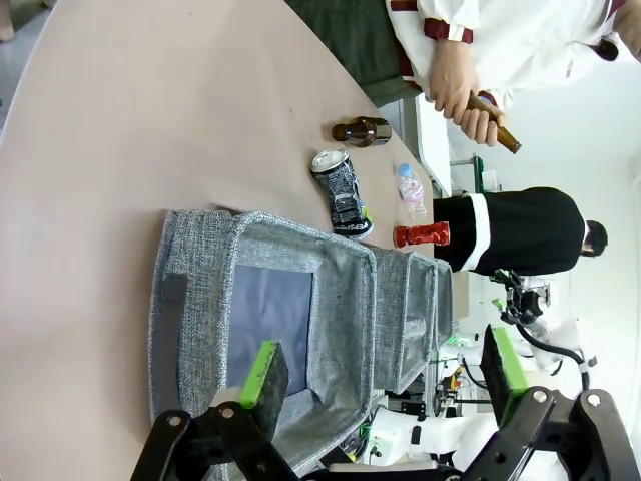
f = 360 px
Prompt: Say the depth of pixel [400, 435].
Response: Pixel [400, 435] sits about 91.4 centimeters away.

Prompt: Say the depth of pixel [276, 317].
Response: Pixel [276, 317] sits about 41.0 centimeters away.

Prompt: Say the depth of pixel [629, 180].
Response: Pixel [629, 180] sits about 247.1 centimeters away.

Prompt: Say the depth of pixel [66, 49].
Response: Pixel [66, 49] sits about 19.0 centimeters away.

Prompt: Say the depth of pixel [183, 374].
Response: Pixel [183, 374] sits about 24.3 centimeters away.

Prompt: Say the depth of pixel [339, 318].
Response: Pixel [339, 318] sits about 48.0 centimeters away.

